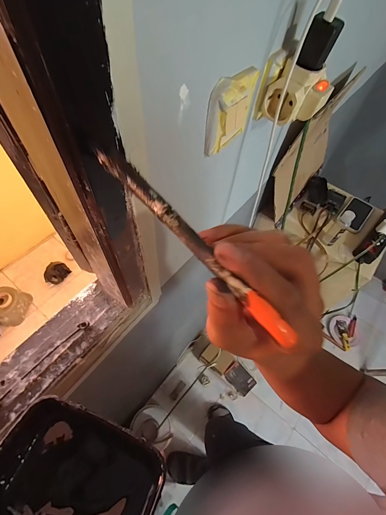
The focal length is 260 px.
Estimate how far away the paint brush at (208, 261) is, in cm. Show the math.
Edge pixels: (99, 151), (294, 345)
Physical span across the line of sight ≈ 16.7 cm
Span in pixels = √((294 − 99)² + (345 − 151)²) = 275 px
Depth = focal length × physical span / span in pixels = 260 × 16.7 / 275 = 15.8 cm
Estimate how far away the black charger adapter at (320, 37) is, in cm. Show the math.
Edge pixels: (335, 17), (308, 70)
Physical span across the line of sight ≈ 7.1 cm
Span in pixels = √((335 − 308)² + (70 − 17)²) = 59 px
Depth = focal length × physical span / span in pixels = 260 × 7.1 / 59 = 31.3 cm
